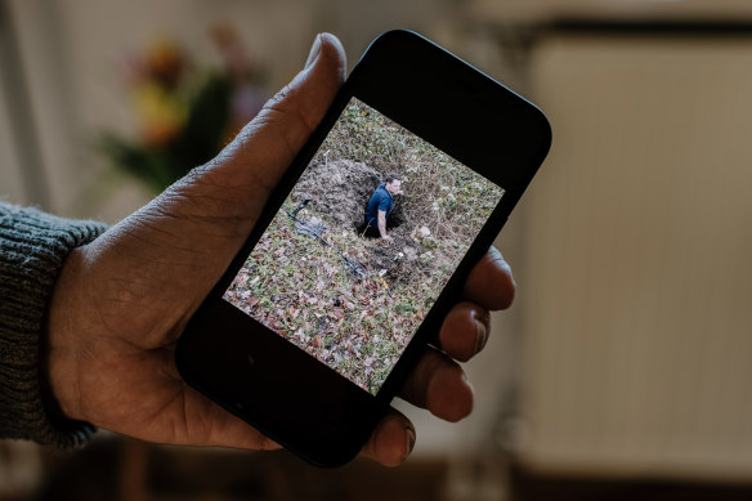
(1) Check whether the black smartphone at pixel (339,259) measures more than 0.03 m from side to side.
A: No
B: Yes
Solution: B
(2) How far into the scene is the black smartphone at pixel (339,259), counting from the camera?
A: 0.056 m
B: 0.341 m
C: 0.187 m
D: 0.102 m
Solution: B
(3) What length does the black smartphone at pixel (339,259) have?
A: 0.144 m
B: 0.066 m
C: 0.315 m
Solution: A
